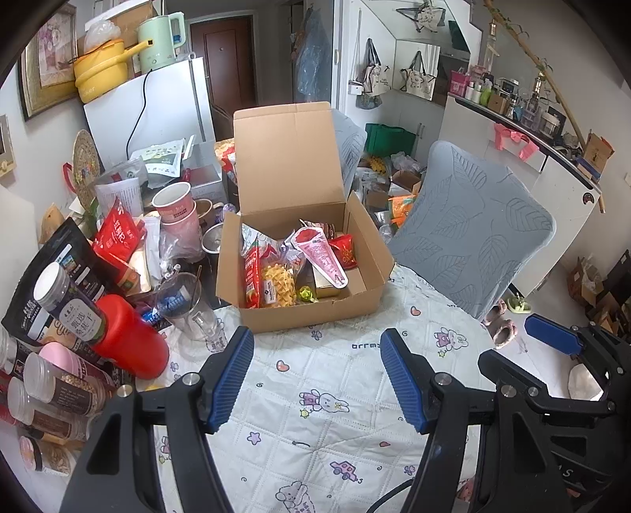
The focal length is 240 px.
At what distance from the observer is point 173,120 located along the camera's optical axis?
69.6cm

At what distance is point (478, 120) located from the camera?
1031 mm

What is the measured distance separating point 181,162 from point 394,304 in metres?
0.70

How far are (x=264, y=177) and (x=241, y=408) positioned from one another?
43.8cm

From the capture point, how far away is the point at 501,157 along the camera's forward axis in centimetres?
99.8

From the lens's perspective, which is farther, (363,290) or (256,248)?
(363,290)

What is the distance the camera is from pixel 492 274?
0.55 metres

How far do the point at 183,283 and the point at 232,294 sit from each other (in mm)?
150

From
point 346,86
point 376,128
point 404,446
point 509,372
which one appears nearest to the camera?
point 509,372

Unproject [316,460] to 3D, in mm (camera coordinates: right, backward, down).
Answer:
(2, -271, 281)

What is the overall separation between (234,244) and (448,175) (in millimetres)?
609

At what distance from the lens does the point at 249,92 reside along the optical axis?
2.89m

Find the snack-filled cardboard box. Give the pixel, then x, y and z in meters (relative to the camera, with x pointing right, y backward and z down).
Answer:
[312, 312], at (-0.004, -0.374, 0.070)

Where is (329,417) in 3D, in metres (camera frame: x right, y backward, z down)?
(0.022, -0.297, 0.213)

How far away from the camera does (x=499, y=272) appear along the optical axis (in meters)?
0.53

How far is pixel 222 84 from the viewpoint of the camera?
8.443ft

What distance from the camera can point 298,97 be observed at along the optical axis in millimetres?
1771

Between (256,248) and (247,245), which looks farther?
(247,245)
